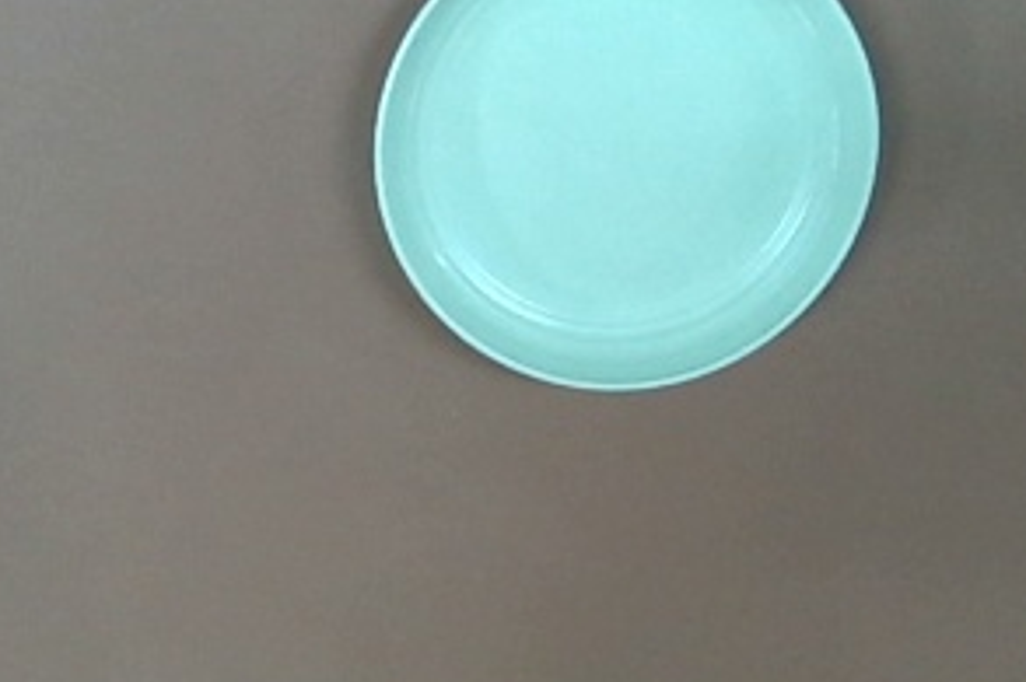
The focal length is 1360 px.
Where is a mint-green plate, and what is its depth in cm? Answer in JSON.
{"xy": [628, 127], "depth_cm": 55.3}
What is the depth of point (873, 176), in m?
0.54
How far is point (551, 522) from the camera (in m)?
0.62
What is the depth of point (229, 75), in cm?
55.7
